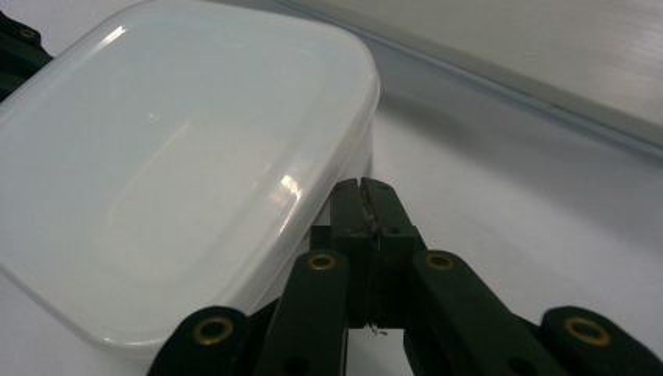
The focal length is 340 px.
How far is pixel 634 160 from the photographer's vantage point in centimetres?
14.3

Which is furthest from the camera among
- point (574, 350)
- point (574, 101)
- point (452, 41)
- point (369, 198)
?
point (452, 41)

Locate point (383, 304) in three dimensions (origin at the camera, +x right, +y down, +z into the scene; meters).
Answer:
(0.012, 0.027, 0.078)

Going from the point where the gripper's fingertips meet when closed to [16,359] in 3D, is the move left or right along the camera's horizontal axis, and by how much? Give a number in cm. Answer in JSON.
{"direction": "left", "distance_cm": 14.0}

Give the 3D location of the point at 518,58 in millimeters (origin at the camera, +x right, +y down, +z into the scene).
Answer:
(90, -62, 162)

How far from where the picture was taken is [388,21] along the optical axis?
0.19 meters

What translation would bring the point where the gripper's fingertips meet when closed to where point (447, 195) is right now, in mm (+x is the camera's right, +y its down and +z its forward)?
(43, -3, 37)

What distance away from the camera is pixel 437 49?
0.584 ft

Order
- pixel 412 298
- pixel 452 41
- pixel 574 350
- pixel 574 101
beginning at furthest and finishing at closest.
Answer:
pixel 452 41
pixel 574 101
pixel 412 298
pixel 574 350

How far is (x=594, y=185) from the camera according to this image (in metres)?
0.14

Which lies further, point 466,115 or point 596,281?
point 466,115

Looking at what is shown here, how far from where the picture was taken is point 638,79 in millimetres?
145

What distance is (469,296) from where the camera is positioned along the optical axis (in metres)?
0.06

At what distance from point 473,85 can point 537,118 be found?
36mm

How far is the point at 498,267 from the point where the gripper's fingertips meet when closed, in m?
0.06

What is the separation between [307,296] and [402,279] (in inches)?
1.05

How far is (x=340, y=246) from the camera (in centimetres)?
7.8

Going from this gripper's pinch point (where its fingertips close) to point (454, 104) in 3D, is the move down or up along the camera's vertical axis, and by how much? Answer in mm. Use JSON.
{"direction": "up", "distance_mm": 49}

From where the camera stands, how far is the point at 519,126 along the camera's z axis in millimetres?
161

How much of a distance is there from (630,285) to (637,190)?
0.04 m

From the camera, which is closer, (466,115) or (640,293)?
(640,293)

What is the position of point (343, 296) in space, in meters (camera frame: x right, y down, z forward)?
(0.002, 0.019, 0.060)

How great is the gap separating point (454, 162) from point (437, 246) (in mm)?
43

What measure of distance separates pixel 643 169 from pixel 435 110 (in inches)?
3.52

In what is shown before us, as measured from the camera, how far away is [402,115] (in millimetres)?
175

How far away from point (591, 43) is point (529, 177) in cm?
7.5

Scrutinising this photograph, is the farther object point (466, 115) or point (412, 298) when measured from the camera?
point (466, 115)
